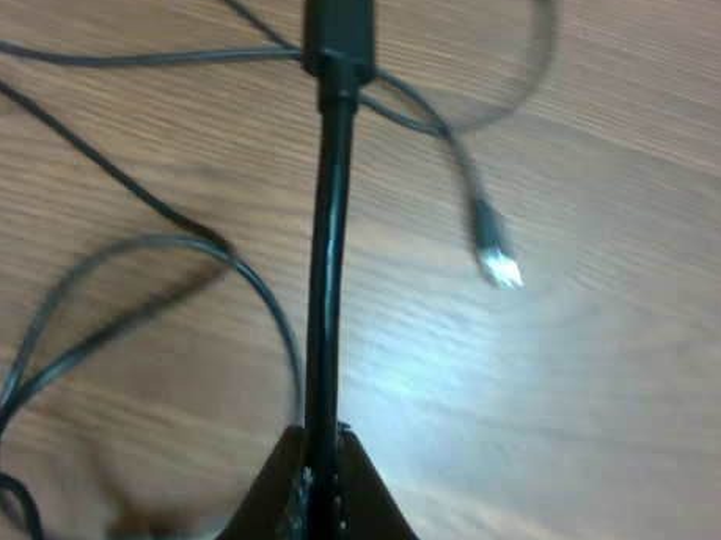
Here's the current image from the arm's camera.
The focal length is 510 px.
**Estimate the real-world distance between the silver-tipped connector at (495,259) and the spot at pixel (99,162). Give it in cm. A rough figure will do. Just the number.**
22

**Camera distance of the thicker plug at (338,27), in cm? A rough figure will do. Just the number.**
10

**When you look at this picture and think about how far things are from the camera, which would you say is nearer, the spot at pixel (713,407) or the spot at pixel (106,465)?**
spot at pixel (106,465)

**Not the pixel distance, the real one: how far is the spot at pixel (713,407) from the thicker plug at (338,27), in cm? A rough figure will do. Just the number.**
30

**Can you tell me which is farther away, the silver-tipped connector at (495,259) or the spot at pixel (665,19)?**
spot at pixel (665,19)

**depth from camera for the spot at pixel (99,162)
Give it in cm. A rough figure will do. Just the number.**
26

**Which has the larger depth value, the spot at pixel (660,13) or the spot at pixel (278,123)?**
spot at pixel (660,13)

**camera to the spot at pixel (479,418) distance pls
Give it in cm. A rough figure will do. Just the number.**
27

